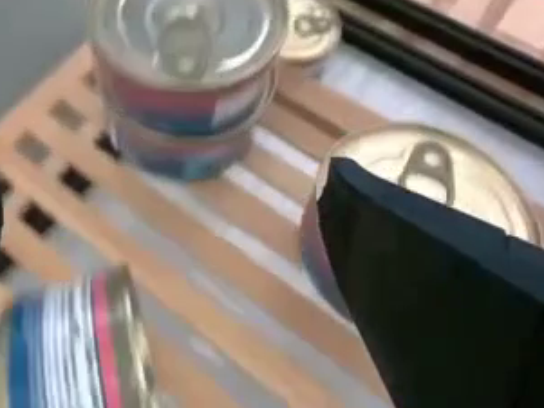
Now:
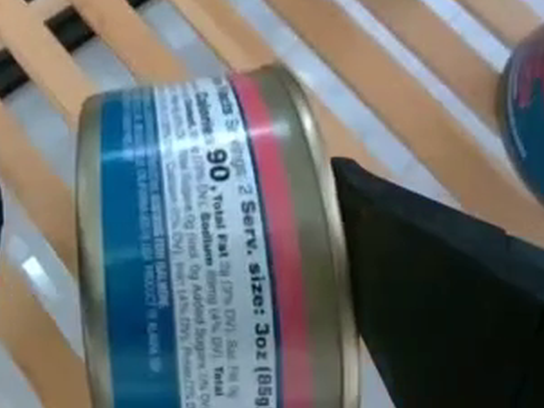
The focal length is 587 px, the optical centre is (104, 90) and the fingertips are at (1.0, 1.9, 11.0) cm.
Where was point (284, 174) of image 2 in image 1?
[111, 346]
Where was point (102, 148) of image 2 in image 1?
[11, 339]
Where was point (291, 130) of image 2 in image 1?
[119, 317]
